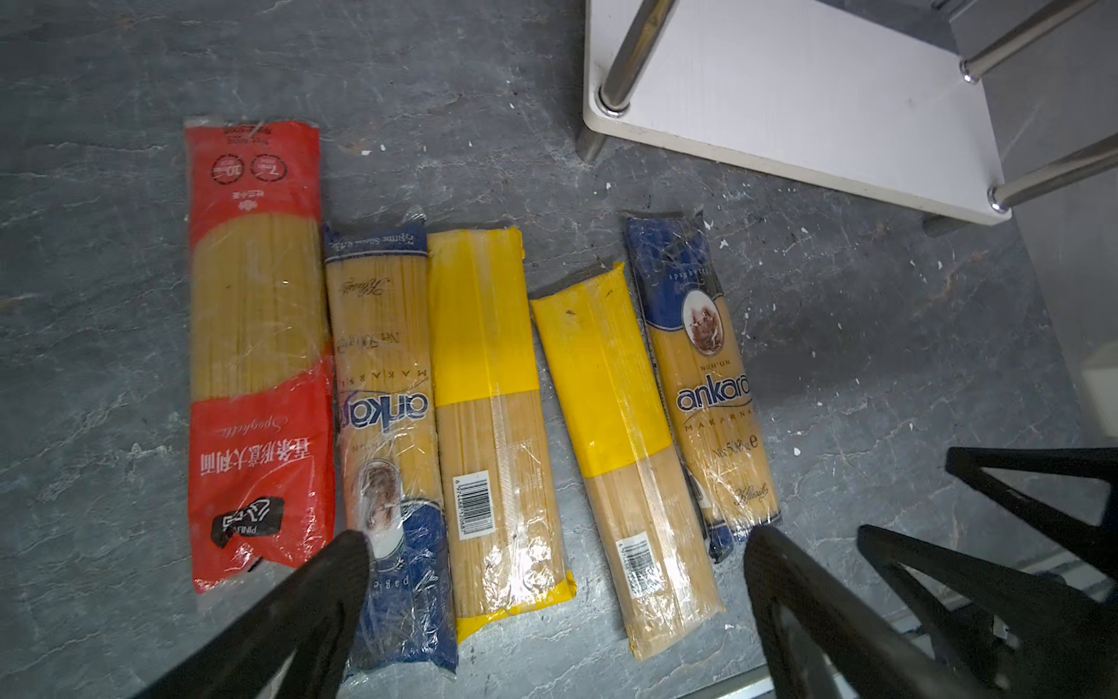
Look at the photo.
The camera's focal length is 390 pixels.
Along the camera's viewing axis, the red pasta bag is 24.7 cm out.
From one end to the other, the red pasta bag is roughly 26.6 cm.
